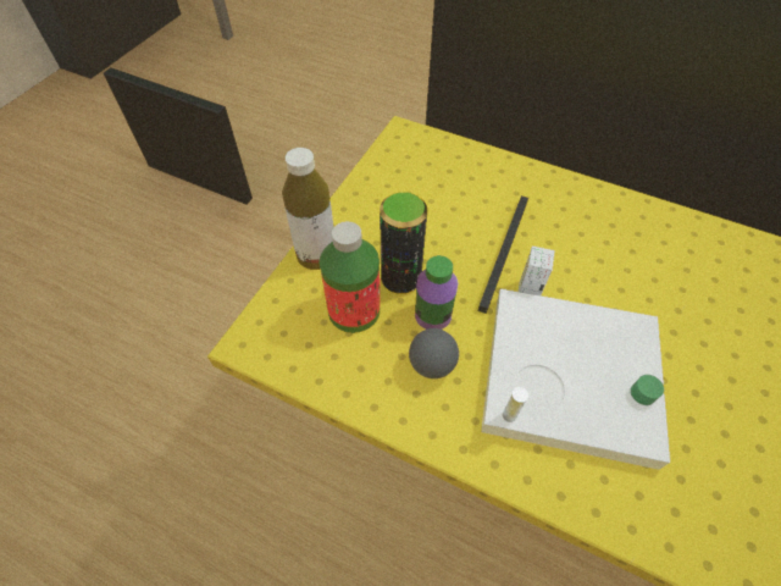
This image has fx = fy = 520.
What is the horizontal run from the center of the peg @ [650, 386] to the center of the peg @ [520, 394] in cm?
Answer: 15.0 cm
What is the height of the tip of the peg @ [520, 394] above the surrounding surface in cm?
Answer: 5.5 cm
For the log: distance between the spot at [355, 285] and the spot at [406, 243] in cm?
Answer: 7.7 cm
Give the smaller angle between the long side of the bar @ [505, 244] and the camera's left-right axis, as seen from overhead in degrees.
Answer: 67 degrees
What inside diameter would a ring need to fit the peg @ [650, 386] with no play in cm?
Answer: 2.8 cm
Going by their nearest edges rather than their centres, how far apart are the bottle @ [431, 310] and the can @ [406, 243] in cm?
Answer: 1.8 cm
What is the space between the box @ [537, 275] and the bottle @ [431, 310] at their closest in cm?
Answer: 8.7 cm
